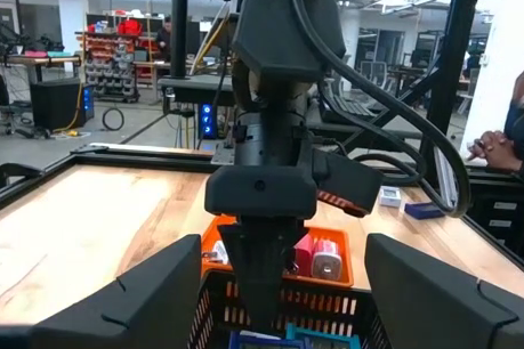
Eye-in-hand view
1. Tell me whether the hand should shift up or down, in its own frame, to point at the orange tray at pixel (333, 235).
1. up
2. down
2.
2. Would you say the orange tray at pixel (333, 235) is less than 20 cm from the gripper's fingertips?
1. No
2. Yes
1.
